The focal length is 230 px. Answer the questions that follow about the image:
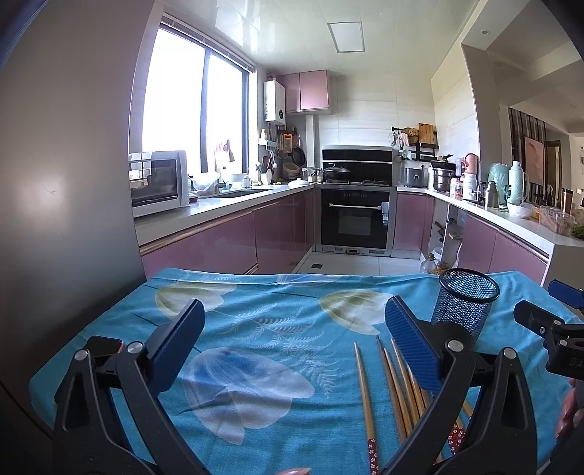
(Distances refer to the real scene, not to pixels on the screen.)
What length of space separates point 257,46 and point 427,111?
7.208 feet

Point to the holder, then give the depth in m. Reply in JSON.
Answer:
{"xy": [464, 307], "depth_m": 0.190}

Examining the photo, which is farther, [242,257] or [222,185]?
[222,185]

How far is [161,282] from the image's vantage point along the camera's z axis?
1.386 ft

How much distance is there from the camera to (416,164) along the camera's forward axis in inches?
95.48

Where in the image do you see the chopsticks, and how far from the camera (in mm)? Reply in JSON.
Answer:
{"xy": [391, 393], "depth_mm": 181}

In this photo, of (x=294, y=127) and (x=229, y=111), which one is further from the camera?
(x=294, y=127)

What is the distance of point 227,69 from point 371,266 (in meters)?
2.53

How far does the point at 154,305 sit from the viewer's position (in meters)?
0.34

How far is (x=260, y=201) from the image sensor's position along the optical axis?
1267 millimetres

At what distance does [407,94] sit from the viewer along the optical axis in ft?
7.28

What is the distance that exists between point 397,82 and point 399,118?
1.703ft

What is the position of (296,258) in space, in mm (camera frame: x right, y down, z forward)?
(25, 208, 2057)

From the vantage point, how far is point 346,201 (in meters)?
2.37

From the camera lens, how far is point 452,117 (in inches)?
65.46

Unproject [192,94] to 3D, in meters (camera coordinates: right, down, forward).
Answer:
(-0.816, -1.142, 1.412)

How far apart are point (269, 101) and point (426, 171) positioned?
200.2cm

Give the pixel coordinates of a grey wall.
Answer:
[65,182]

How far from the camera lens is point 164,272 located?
18.57 inches
